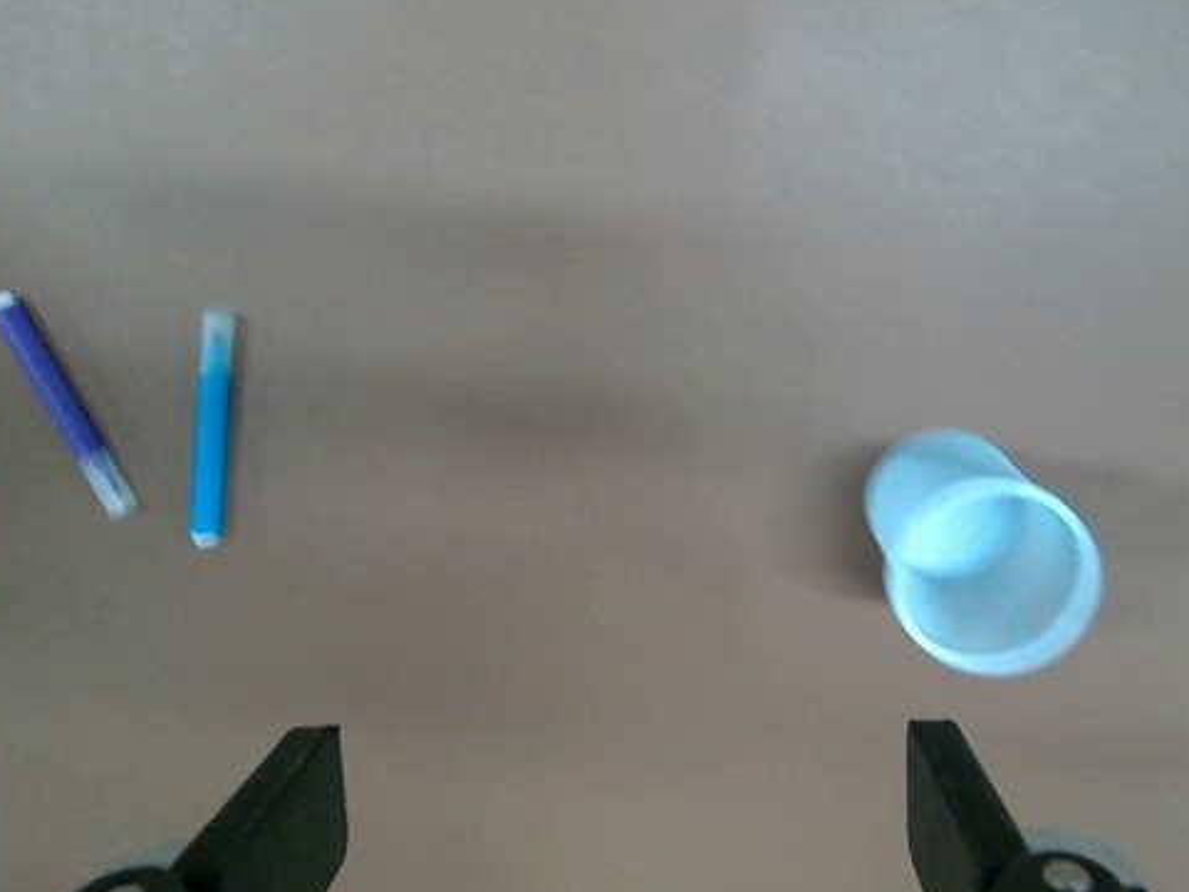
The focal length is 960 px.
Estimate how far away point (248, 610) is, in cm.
55.3
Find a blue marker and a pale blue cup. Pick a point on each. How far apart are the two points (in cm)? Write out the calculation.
Blue marker: at (8, 313), depth ≈ 50.7 cm
Pale blue cup: at (994, 566), depth ≈ 50.2 cm
Difference across the image ≈ 54.0 cm
Depth difference = 50.7 - 50.2 = 0.5 cm
Distance = √(difference across the image² + depth difference²) = √(54.0² + 0.5²) = 54.0 cm
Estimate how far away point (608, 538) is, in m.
0.53
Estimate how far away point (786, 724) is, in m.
0.55
